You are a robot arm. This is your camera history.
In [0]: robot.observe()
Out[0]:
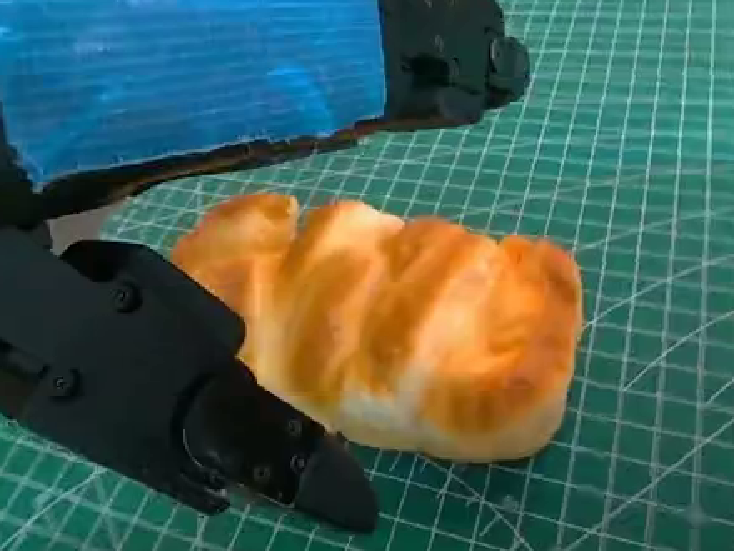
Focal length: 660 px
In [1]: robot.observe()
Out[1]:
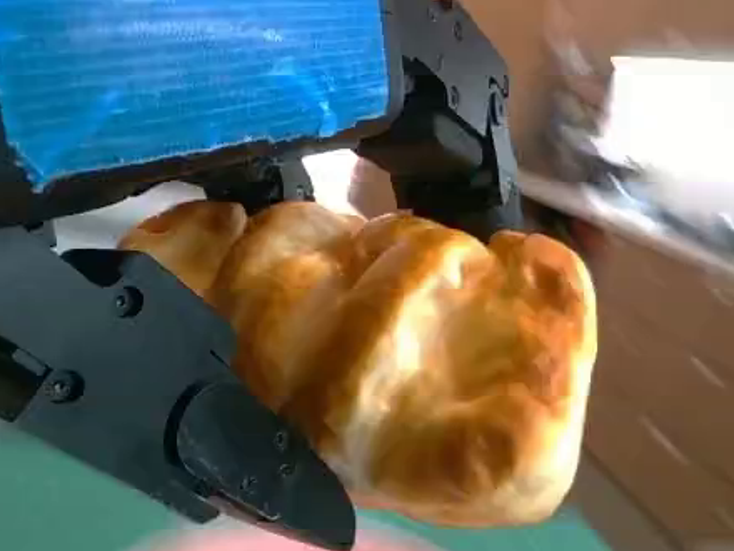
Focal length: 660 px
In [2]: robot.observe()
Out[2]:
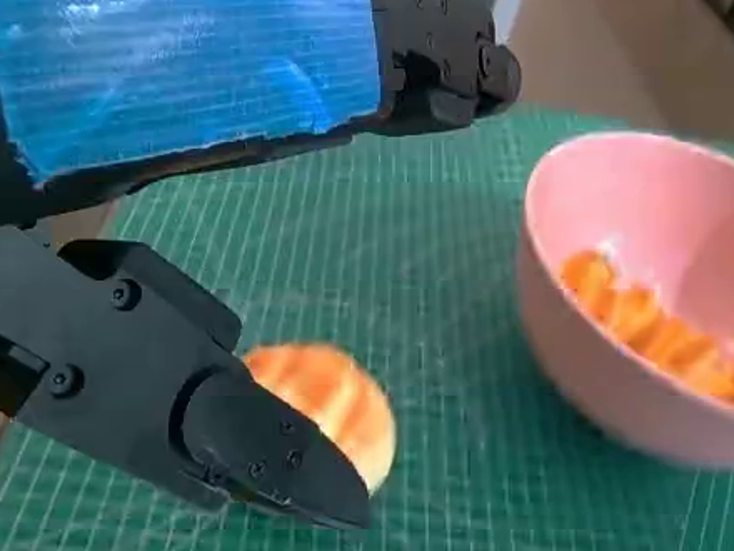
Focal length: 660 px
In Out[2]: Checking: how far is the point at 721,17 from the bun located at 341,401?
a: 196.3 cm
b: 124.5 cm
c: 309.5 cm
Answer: c
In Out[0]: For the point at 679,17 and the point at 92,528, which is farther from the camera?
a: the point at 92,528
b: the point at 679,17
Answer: b
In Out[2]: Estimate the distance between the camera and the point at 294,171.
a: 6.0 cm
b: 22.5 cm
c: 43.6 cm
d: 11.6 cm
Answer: c
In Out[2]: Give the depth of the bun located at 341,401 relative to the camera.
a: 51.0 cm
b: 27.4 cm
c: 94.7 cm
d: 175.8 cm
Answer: b
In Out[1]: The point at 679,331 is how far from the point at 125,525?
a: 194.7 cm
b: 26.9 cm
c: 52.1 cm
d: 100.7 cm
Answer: a
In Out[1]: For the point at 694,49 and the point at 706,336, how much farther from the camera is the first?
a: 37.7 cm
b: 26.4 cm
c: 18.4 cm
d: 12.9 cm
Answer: a
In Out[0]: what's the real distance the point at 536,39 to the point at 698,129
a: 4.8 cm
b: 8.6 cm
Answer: b
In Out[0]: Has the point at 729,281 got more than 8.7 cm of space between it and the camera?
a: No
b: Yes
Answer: b
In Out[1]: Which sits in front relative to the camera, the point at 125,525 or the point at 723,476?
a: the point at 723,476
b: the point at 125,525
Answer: b
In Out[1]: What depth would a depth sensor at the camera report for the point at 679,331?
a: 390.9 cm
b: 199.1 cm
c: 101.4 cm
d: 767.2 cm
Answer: b
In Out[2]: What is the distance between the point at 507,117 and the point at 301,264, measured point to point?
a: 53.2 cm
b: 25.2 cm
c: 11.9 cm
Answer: b
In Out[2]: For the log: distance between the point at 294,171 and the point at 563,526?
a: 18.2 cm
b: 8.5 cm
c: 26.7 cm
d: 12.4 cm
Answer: c
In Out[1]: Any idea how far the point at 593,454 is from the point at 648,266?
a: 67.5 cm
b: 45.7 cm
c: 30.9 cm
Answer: a
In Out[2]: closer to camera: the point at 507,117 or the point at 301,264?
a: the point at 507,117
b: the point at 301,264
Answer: b
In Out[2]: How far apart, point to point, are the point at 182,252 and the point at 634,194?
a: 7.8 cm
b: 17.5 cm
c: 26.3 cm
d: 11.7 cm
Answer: c
